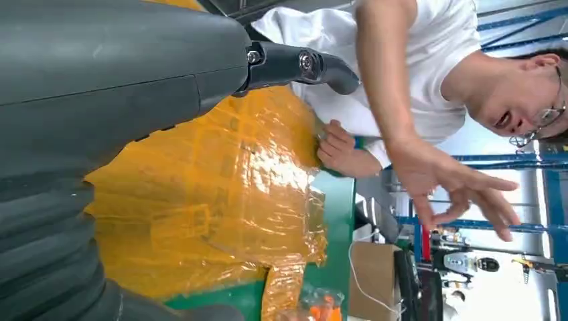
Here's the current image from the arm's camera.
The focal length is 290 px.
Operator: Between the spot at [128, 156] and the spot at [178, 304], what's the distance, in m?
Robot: 0.161 m
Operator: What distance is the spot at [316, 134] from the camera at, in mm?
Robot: 645 mm
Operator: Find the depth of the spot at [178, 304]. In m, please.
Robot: 0.293 m
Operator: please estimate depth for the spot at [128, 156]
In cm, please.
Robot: 24.6 cm
